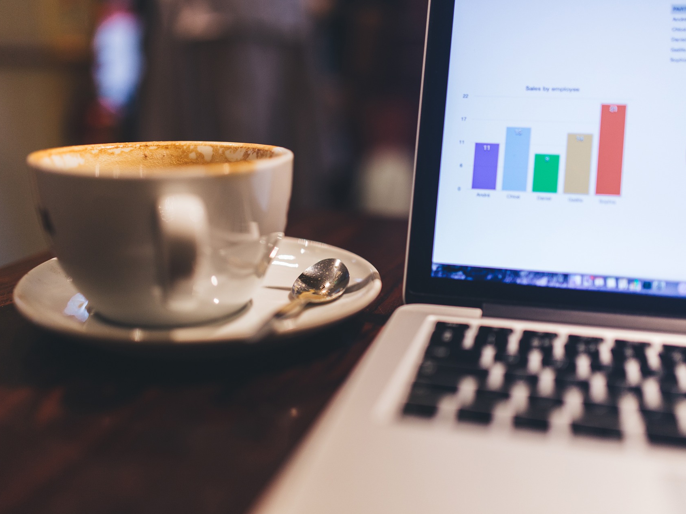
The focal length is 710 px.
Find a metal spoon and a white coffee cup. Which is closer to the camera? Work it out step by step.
Metal spoon: at (311, 291), depth ≈ 32.4 cm
White coffee cup: at (164, 223), depth ≈ 25.5 cm
Comparison: 25.5 < 32.4
Closer to the camera: white coffee cup
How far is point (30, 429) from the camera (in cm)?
24.2
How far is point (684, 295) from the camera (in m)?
0.30
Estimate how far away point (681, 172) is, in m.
0.30
